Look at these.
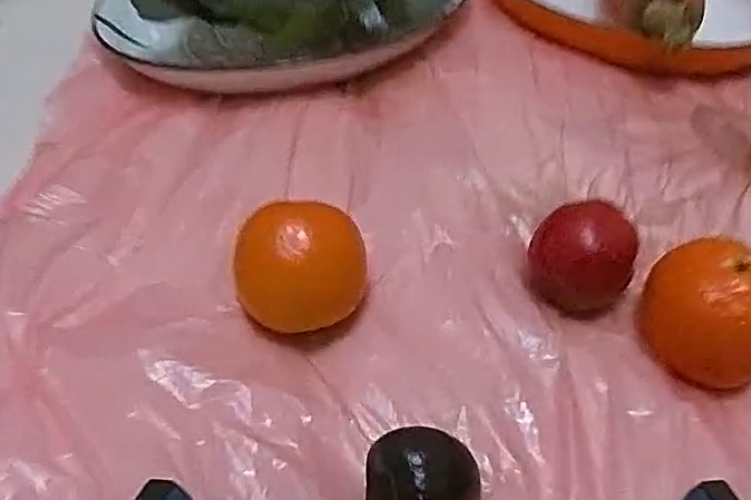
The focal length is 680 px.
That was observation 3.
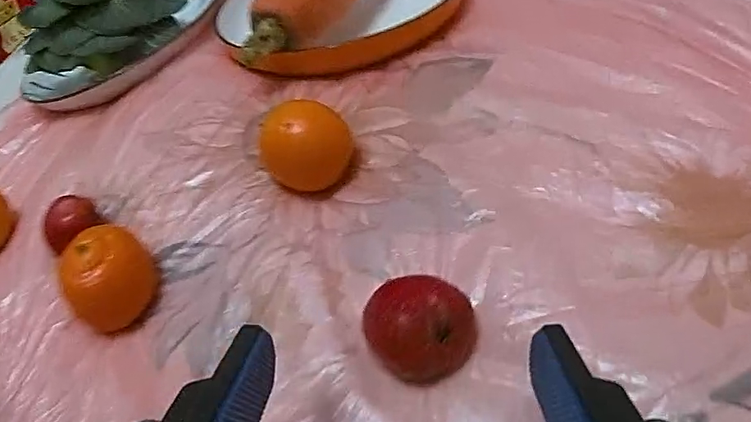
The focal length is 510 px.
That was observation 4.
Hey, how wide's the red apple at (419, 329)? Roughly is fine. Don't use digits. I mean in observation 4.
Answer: thirty-six millimetres
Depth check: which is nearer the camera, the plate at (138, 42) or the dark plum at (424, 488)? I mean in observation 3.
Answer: the dark plum
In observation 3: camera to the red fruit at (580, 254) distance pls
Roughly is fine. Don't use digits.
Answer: one hundred eighty-nine millimetres
